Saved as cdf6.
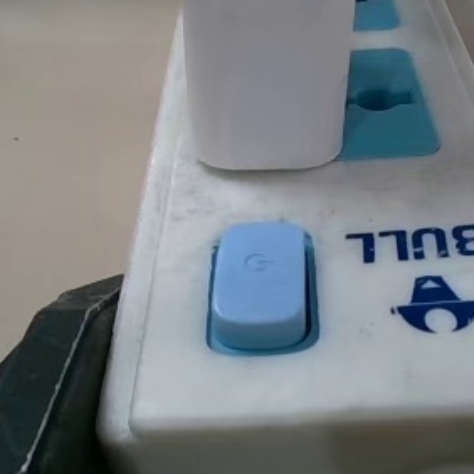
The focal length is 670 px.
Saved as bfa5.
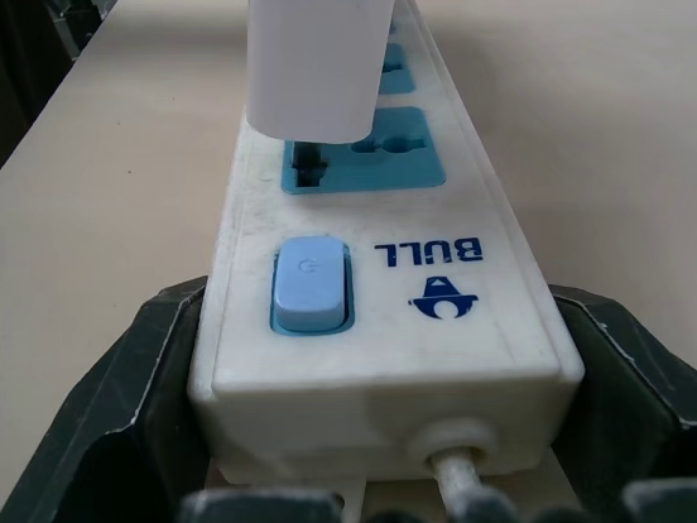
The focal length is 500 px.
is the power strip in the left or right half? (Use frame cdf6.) right
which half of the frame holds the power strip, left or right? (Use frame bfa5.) right
